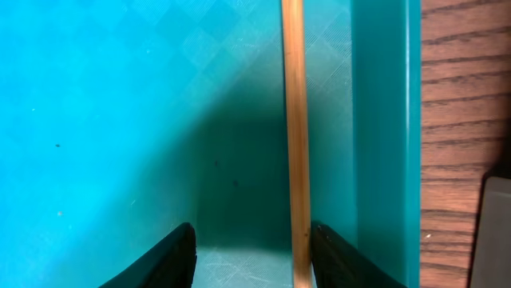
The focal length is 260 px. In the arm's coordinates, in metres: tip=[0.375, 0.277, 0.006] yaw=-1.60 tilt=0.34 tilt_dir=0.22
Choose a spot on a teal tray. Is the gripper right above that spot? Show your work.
Teal tray: pixel (144, 138)
Where the gripper would land: (254, 229)
Error right in the image ≈ -0.045 m
Error up in the image ≈ 0.035 m
Image right, in the arm's axes = (cos(yaw), sin(yaw)) = (cos(-1.60), sin(-1.60)) = (-0.029, -1.000)
Image up, in the arm's axes = (-sin(yaw), cos(yaw)) = (1.000, -0.029)
Move = error right × image right + error up × image up = -0.045 × (-0.029, -1.000) + 0.035 × (1.000, -0.029) = (0.036, 0.044) m
Target = tip + move = (0.375, 0.277) + (0.036, 0.044) = (0.411, 0.321) m
Distance to move = √(0.036² + 0.044²) = 0.057 m
Lined up (within 0.02 m)? 0.057 ≥ 0.02, so no
